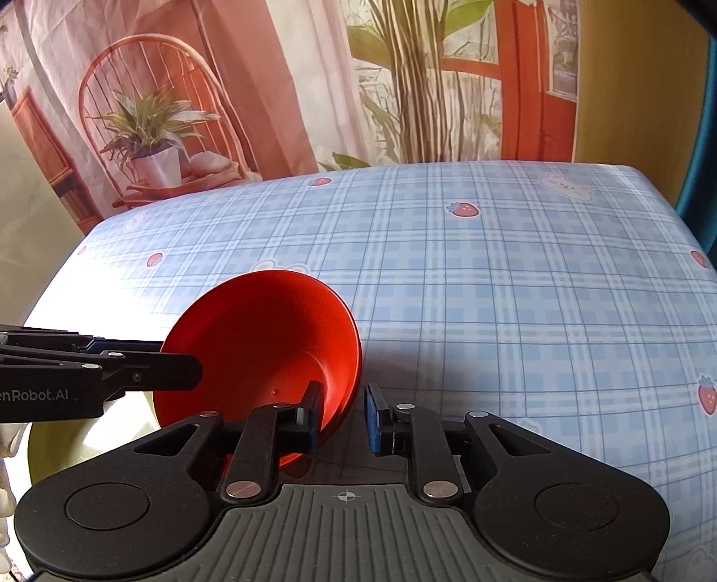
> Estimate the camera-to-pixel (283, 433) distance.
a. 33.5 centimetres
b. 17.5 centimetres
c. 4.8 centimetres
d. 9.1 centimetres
d
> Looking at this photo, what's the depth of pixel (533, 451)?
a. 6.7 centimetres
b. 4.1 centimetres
a
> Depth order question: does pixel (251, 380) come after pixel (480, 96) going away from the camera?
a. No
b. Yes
a
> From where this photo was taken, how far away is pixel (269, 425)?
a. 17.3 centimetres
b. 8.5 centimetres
b
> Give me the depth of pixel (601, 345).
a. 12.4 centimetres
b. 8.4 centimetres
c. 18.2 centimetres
c
